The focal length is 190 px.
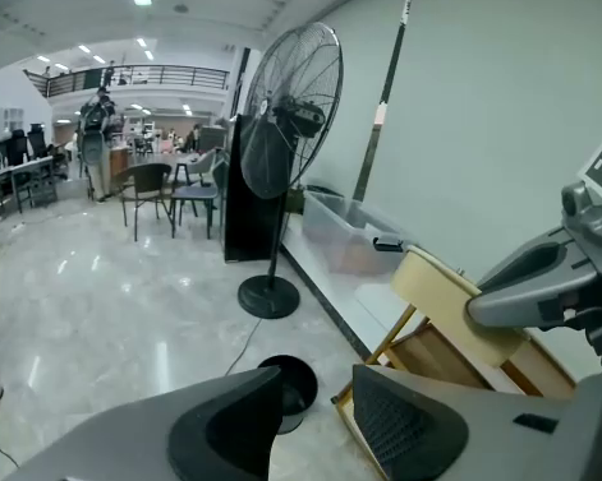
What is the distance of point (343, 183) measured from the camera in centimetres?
139.0

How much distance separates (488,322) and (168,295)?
4.572ft

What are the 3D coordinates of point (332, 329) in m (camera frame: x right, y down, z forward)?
(0.191, 0.542, 1.081)

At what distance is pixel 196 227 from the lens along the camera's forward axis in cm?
197.0

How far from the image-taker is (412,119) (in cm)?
89.6

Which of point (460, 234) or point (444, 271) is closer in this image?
point (444, 271)

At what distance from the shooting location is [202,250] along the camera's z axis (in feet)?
5.22

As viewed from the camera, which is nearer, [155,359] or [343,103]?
[155,359]

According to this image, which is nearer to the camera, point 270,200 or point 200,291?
point 200,291

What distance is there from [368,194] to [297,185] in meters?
0.79

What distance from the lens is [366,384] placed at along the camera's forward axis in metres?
0.07

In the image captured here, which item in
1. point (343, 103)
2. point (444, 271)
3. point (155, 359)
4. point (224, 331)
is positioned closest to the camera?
point (444, 271)

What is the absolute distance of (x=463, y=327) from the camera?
12.7cm

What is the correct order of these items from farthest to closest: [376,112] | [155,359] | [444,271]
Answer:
[376,112], [155,359], [444,271]

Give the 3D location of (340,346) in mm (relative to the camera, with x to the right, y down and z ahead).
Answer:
(219, 595, 968)

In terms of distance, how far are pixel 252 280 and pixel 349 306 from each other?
684 mm

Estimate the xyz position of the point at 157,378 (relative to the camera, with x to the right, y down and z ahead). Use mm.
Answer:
(-637, 564, 606)

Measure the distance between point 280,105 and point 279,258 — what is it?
1230 mm

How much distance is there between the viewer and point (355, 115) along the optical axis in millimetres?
1242

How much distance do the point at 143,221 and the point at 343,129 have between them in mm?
2181

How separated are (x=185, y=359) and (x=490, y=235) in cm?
142.4

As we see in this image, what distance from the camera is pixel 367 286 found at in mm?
924

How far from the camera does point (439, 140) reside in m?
0.77
